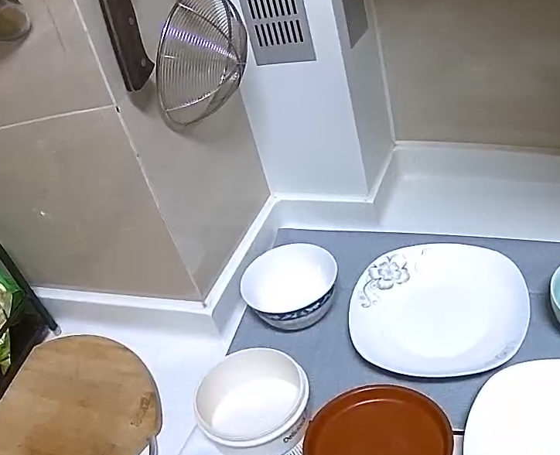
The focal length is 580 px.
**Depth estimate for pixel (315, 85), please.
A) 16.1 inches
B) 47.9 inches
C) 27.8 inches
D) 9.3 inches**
C)

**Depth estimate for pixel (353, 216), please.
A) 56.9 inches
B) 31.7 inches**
B)

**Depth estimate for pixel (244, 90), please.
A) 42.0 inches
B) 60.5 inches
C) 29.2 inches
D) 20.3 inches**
C)

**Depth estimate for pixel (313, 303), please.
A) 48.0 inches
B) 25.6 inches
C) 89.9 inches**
B)

